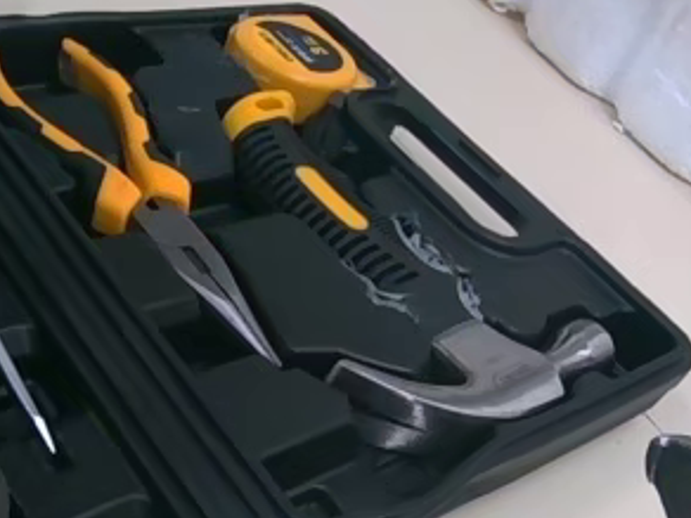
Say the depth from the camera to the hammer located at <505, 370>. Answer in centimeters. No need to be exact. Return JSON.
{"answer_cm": 28}
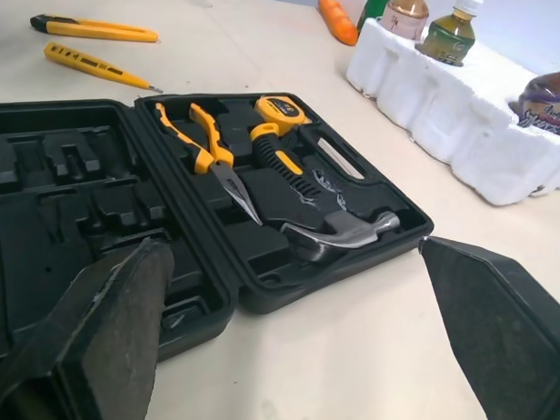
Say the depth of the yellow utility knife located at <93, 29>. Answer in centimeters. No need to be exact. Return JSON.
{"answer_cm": 44}
